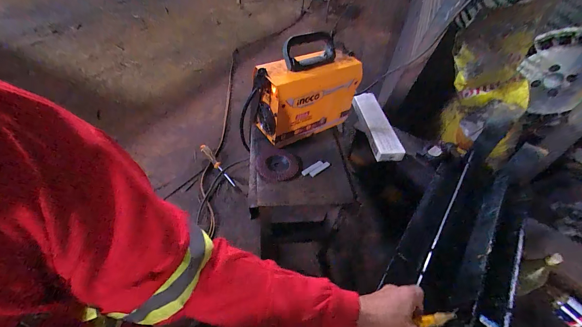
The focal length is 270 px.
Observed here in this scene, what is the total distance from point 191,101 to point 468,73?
1.052m

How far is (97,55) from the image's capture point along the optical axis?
4.673 ft

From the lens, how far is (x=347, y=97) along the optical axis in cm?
70.9

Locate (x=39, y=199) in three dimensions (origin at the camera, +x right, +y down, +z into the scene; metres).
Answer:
(-0.143, 0.020, 0.153)

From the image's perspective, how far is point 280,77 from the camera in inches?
22.50

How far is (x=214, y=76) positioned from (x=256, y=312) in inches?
48.29

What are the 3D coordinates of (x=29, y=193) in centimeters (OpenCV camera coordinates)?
(-14.6, 1.7, 14.9)

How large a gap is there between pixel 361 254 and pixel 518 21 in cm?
86.8

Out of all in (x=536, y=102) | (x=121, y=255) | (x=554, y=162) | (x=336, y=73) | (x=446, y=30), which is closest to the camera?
(x=121, y=255)

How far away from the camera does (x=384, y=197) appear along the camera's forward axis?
2.894 ft

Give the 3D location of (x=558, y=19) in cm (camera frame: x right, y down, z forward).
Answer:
(90.8, -48.8, 91.0)

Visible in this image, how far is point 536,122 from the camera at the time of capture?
1.047 meters

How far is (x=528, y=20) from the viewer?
0.818 meters

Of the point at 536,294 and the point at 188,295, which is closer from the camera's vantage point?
the point at 188,295

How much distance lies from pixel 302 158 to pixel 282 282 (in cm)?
37.8

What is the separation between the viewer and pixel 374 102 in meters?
0.938

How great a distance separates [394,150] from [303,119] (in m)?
0.306

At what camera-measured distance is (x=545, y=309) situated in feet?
2.405

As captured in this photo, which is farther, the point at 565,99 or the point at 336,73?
the point at 565,99

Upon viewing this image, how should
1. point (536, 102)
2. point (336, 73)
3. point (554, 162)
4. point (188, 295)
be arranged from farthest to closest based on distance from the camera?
point (536, 102)
point (554, 162)
point (336, 73)
point (188, 295)

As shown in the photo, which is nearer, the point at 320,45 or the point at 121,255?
the point at 121,255

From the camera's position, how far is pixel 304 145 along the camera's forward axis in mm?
692

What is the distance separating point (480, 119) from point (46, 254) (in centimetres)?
113.3
